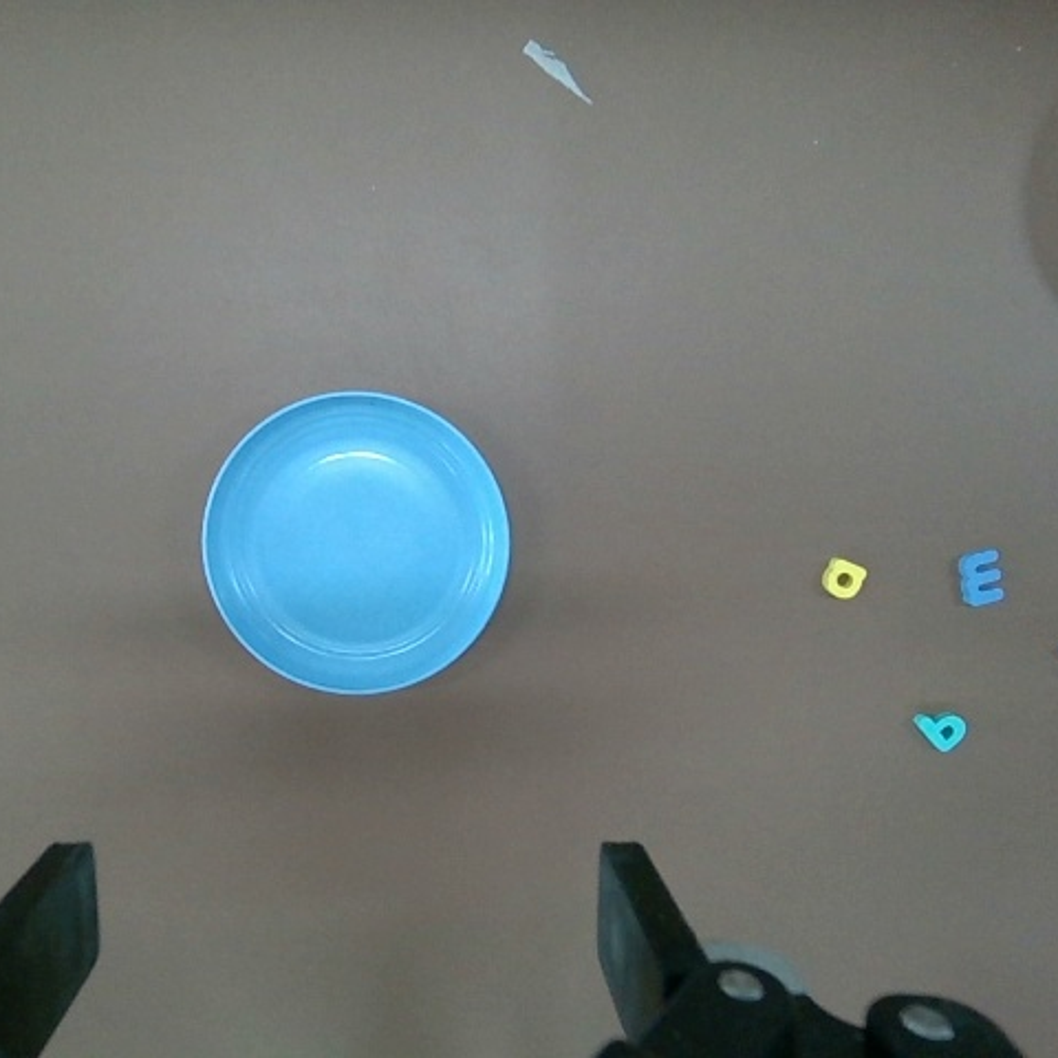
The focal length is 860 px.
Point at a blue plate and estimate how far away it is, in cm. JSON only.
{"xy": [353, 545], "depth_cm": 57.1}
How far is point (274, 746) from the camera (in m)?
0.595
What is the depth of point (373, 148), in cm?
54.1
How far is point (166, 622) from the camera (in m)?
0.581
